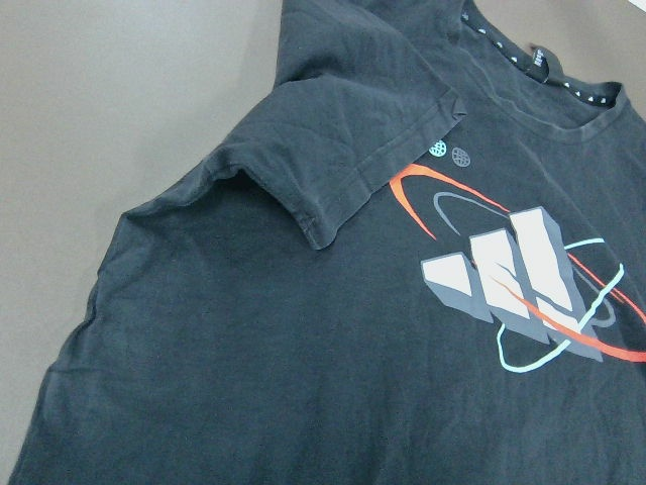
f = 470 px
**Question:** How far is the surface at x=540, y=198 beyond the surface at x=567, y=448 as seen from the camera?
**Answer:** about 67 mm

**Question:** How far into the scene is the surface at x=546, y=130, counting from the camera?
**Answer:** about 430 mm

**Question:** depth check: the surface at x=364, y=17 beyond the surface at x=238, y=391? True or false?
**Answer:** true

